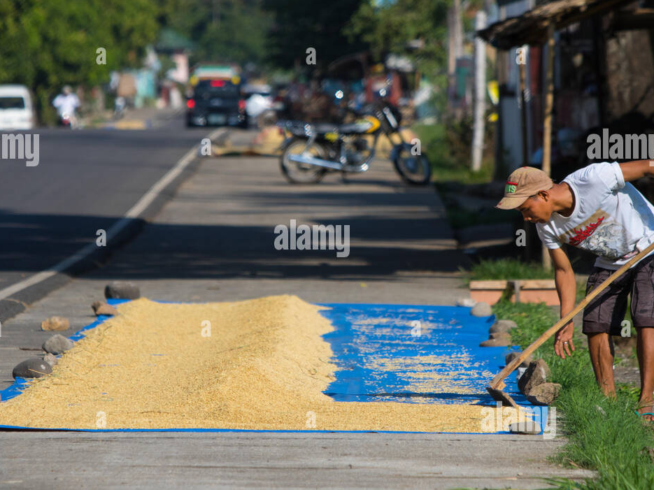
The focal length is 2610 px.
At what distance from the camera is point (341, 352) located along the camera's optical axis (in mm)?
17117

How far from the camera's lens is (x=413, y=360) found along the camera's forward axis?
16.5 meters

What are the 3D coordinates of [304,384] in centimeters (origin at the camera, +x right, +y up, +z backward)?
(-13, -78, -1464)

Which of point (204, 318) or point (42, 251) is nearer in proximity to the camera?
point (204, 318)

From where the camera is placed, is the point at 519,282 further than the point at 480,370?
Yes

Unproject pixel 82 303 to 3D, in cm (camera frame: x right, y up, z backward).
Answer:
(-201, -48, -2152)

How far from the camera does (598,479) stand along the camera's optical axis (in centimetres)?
1070

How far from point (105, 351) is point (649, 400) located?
4320 mm

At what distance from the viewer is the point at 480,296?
21806 mm

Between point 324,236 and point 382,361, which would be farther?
point 324,236

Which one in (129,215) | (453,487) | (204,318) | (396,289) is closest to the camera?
(453,487)

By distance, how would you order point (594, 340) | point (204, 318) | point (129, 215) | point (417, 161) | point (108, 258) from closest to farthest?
1. point (594, 340)
2. point (204, 318)
3. point (108, 258)
4. point (129, 215)
5. point (417, 161)

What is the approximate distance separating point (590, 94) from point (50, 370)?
21576 mm

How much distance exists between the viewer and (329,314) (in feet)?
66.7

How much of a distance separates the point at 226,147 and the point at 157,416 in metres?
60.9

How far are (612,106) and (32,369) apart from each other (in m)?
11.8

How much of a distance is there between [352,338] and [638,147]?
769cm

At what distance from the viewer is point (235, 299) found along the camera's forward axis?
73.3 feet

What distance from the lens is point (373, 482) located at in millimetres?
10761

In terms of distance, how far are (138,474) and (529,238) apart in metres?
15.6

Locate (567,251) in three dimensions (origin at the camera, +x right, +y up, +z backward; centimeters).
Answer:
(245, -7, -2659)

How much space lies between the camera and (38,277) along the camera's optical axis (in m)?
23.7

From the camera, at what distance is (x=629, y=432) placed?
11978 mm
